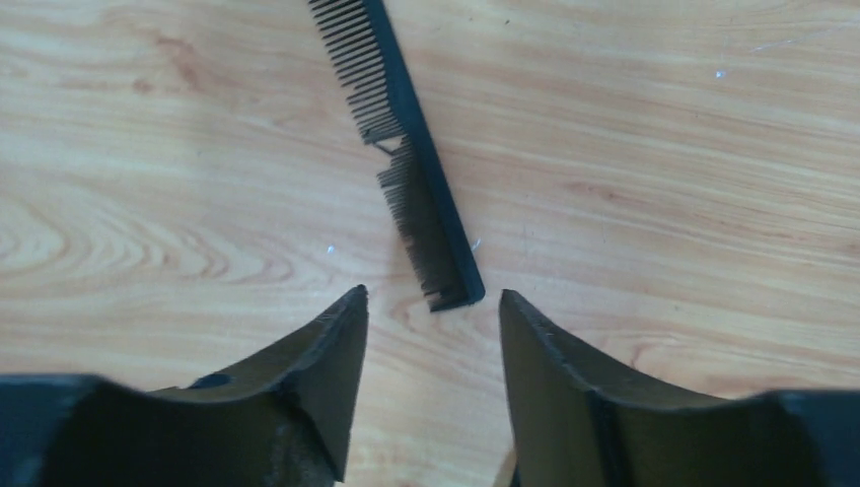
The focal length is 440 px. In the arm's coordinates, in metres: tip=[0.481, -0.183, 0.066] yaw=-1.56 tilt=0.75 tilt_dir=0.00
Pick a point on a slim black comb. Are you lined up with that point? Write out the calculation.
Slim black comb: pixel (406, 152)
Going straight down, the gripper lands at: (433, 272)
Offset right in the picture ≈ -0.011 m
Offset up in the picture ≈ 0.052 m
Picture right, in the arm's axes = (cos(yaw), sin(yaw)) = (cos(-1.56), sin(-1.56)) = (0.011, -1.000)
Picture up, in the arm's axes = (-sin(yaw), cos(yaw)) = (1.000, 0.011)
Move = offset right × picture right + offset up × picture up = -0.011 × (0.011, -1.000) + 0.052 × (1.000, 0.011) = (0.052, 0.012) m
New position = tip + move = (0.481, -0.183) + (0.052, 0.012) = (0.533, -0.171) m
Length of the move = √(0.052² + 0.012²) = 0.053 m
Lined up (within 0.02 m)? 0.053 ≥ 0.02, so no
